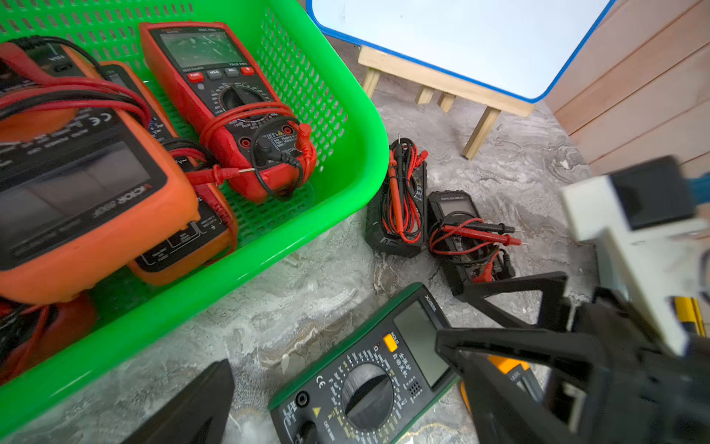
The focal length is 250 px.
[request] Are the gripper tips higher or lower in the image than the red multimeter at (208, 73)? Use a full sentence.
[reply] The gripper tips are lower in the image.
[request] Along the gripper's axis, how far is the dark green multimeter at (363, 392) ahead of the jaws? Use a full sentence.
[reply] Along where the gripper points, the separation between its tips and the dark green multimeter at (363, 392) is 2.2 inches.
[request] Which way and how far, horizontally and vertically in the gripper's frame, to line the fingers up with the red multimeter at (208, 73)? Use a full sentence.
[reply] Aligning the claw with the red multimeter at (208, 73) in the gripper's frame takes 4.6 inches left and 4.0 inches up.
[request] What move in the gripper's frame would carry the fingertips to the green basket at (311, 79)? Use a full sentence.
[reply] In the end effector's own frame, reaching the green basket at (311, 79) takes a move of 1.3 inches left, 3.8 inches up and 7.3 inches forward.
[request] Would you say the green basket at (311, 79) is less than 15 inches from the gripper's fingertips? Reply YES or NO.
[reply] YES
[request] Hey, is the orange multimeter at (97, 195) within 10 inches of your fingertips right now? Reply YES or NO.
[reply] YES
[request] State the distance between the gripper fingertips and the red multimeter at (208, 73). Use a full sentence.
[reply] Right now, the red multimeter at (208, 73) is 9.3 inches from the gripper tips.
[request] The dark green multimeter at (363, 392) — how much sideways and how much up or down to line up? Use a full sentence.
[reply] Before approaching the dark green multimeter at (363, 392), the arm must first move 0.4 inches right and 4.2 inches down.
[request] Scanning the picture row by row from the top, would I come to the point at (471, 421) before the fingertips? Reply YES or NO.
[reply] NO.
